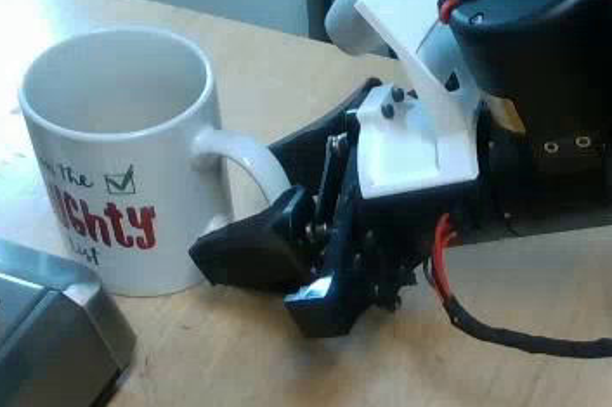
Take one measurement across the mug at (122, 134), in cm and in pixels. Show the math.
Actual size ≈ 12.1 cm
Opposite edges: (110, 25), (141, 295)
Size in pixels = √((141 - 110)² + (295 - 25)²) = 272 px
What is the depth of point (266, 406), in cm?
45.2
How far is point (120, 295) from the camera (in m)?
0.494
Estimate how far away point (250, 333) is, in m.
0.480
